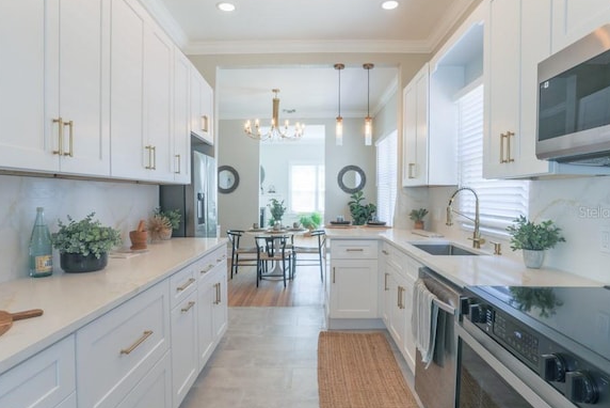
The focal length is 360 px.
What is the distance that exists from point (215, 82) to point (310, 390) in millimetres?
3091

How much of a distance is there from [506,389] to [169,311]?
4.91 feet

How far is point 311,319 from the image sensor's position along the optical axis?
367cm

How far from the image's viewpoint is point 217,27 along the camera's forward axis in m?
3.43

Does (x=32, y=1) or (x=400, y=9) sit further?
(x=400, y=9)

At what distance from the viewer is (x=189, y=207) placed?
3188mm

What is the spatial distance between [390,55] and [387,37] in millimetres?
193

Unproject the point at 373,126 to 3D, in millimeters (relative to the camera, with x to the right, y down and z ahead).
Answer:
(1348, -1515, 7046)

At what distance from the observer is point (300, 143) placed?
11.1m

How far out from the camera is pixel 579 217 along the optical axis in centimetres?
171

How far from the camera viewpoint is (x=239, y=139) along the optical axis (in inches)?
288

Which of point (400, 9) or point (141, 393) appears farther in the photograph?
point (400, 9)

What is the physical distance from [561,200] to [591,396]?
137cm

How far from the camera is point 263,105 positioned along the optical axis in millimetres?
6660

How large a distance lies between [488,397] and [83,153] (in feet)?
6.27

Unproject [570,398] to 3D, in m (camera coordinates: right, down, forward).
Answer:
(0.60, 0.44, 0.80)

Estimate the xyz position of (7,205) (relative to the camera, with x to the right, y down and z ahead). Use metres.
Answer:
(-1.31, 0.01, 1.55)

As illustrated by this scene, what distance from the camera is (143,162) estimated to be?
2207 mm

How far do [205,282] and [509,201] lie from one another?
210 centimetres

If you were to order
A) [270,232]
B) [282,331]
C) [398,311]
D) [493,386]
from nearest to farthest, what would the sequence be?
[493,386]
[398,311]
[282,331]
[270,232]

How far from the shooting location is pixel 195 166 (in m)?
3.21

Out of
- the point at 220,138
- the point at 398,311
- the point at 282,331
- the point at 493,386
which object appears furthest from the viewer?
the point at 220,138

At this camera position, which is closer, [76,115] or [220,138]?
[76,115]
